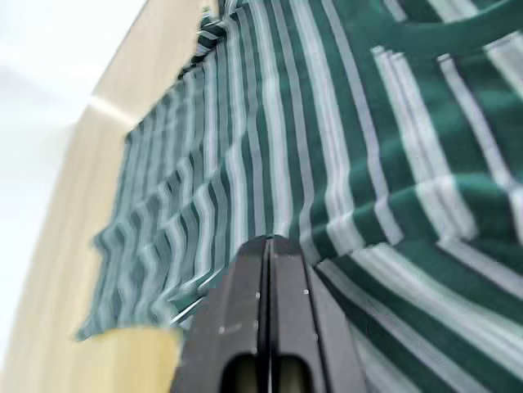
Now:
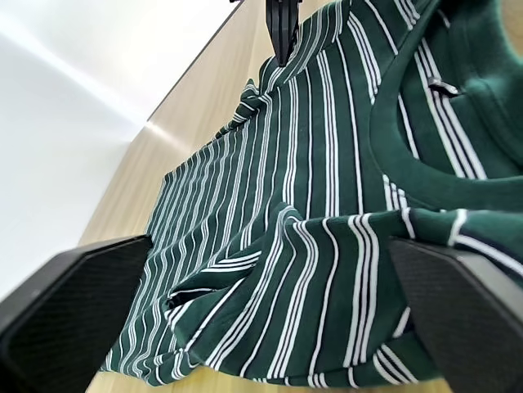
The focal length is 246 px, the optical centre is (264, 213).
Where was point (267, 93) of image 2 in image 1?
[229, 16]
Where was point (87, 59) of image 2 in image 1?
[11, 32]
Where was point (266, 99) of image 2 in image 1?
[229, 23]
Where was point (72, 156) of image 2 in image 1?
[11, 143]
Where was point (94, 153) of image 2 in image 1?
[36, 138]
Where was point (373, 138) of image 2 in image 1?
[358, 18]
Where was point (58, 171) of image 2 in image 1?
out of view
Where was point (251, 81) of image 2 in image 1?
[207, 9]
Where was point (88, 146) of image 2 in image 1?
[28, 131]
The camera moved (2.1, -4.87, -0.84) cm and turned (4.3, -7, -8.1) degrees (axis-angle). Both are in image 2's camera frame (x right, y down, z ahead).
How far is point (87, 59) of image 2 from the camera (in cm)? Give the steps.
Match in image 1: (11, 32)
Lens distortion: too large to triangulate
Depth by eye ≈ 76.6 cm
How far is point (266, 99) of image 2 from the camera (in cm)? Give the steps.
Match in image 1: (229, 23)
Lens distortion: small
Corrected for the turn = (229, 23) rotated by (-4.3, 7, 8.1) degrees = (285, 51)
Shift in y = 51 − 99 = -48 px
Pixels from centre = 51 − 213 = -162 px
Depth = (focal length × move down − pixels from centre × move ahead) / shift = (246 × (-4.87) − (-162) × (-0.84)) / (-48) = (-1198.02 − 136.08) / (-48) = -1334.1 / (-48) = 27.8 cm
